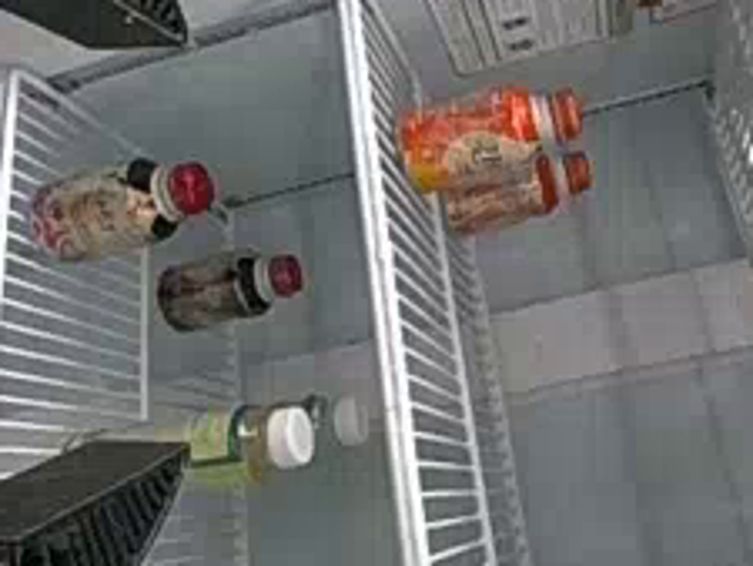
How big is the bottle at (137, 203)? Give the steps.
True size ≈ 13.9 cm
Edge pixels: (31, 230), (213, 184)
Size in the image = √((213 − 31)² + (230 − 184)²) = 188 px
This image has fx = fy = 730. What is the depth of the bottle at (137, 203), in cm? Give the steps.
Distance from the camera = focal length × true size ÷ size in the image = 730 × 13.9 ÷ 188 = 54.0 cm
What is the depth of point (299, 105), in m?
0.689
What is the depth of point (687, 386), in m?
0.700
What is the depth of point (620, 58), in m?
0.694
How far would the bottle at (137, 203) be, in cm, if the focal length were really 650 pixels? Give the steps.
Distance from the camera = focal length × true size ÷ size in the image = 650 × 13.9 ÷ 188 = 48.1 cm
